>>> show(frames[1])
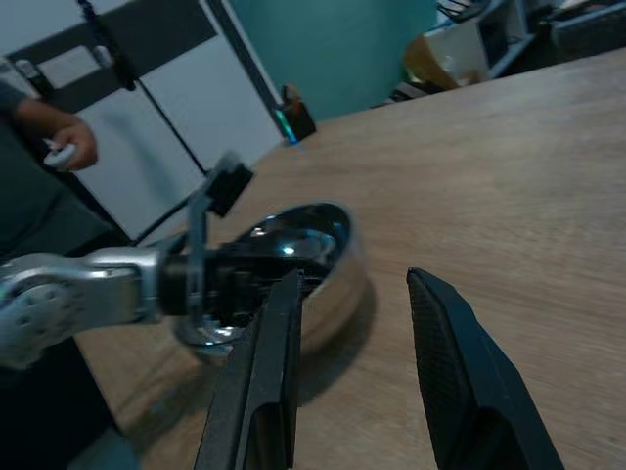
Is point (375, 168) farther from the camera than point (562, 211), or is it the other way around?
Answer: point (375, 168)
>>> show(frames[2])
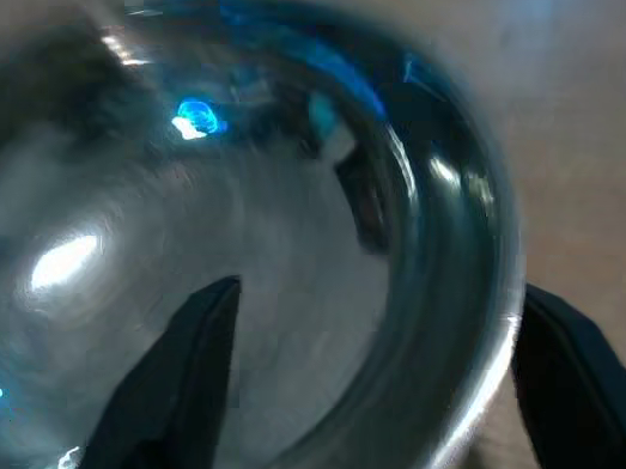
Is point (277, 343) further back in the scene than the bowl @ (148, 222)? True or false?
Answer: false
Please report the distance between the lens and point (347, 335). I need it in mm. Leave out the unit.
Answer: 133
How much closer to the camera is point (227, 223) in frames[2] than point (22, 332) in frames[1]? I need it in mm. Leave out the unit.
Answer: 88
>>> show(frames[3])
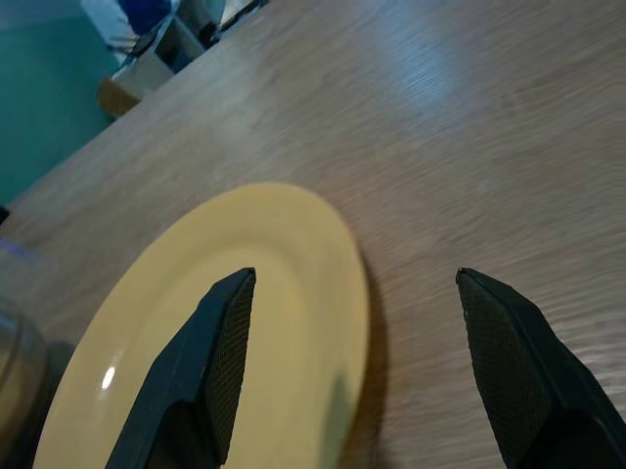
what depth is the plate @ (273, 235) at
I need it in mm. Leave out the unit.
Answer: 216
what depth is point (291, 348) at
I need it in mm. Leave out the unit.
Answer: 172
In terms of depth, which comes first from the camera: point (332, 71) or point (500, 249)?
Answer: point (500, 249)
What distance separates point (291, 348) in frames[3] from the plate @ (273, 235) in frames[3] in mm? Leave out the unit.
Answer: 67
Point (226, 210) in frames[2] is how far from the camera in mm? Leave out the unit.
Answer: 162
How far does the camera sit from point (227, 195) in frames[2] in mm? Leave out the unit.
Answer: 163
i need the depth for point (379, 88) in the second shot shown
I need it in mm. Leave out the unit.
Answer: 143
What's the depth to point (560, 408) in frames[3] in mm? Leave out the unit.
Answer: 65
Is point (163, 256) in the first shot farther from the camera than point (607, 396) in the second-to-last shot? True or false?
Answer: true
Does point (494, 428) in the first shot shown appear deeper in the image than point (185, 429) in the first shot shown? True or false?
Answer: false
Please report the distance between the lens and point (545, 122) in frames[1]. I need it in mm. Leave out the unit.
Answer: 429
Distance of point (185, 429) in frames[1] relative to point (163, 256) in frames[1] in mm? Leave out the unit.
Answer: 137
